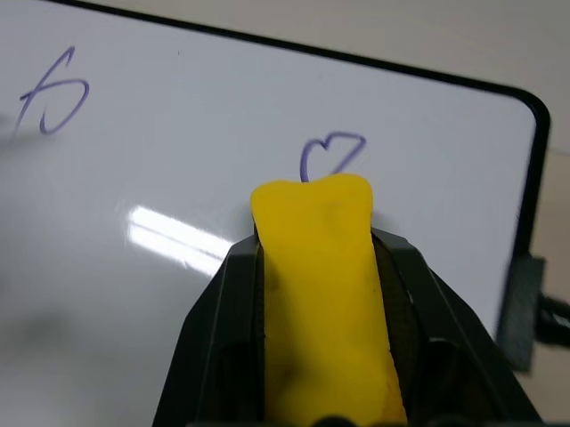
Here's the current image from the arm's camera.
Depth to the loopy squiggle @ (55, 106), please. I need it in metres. 0.153
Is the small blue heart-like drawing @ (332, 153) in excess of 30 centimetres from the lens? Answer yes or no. no
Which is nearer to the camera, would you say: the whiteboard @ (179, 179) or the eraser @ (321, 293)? eraser
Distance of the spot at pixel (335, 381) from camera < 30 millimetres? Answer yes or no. no
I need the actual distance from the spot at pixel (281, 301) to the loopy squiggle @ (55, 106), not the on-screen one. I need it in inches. 5.4
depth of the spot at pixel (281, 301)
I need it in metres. 0.088
